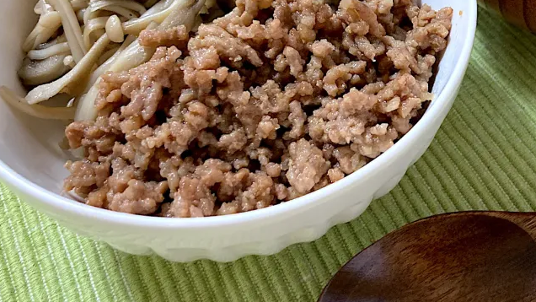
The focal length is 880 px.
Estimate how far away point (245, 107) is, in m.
0.205
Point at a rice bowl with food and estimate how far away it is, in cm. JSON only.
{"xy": [226, 46], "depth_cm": 20.9}
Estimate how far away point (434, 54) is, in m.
0.226
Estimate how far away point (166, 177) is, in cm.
19.8
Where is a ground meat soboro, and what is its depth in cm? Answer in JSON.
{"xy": [257, 102], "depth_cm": 20.8}
